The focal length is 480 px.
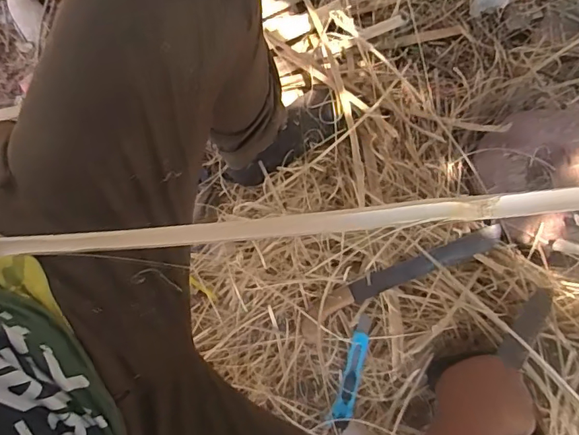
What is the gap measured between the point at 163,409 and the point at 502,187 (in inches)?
23.16

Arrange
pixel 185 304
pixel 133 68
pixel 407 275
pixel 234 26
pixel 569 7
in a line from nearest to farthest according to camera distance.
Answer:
pixel 133 68 → pixel 234 26 → pixel 185 304 → pixel 407 275 → pixel 569 7

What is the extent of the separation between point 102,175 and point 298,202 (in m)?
0.423

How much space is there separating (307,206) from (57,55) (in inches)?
18.18

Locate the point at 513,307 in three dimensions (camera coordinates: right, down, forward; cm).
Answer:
(33.3, 13.5, 73.3)

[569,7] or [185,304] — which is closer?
[185,304]

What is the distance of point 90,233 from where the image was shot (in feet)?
1.190

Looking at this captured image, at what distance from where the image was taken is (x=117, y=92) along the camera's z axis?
0.350 meters

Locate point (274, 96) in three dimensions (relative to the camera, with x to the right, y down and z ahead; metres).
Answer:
(-0.020, -0.158, 0.623)

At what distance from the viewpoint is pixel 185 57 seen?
0.364 m

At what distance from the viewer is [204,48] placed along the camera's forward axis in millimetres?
373

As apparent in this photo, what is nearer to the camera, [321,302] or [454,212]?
[454,212]

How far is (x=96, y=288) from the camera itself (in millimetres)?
374

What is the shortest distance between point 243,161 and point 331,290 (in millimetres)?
235

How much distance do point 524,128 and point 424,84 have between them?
0.174 metres

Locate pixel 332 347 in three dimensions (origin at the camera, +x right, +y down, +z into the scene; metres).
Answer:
(0.064, 0.199, 0.728)

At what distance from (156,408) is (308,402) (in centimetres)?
38.0

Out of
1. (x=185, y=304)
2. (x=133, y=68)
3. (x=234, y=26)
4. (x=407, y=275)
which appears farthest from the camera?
(x=407, y=275)

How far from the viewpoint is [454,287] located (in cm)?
70.5

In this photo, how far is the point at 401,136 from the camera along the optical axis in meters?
0.782

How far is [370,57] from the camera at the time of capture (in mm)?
826

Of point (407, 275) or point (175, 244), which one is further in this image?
point (407, 275)

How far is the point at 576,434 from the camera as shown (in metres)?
0.660
